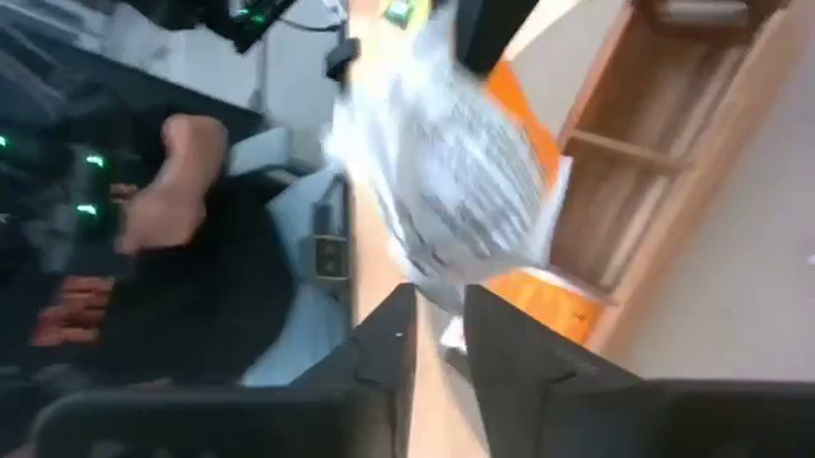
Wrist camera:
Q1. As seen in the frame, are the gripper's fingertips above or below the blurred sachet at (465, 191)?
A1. below

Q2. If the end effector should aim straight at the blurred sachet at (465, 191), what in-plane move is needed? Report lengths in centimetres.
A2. right 0.6; up 2.7

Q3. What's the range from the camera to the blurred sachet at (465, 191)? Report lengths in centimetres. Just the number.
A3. 11.0

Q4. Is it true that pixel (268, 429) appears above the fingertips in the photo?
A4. no

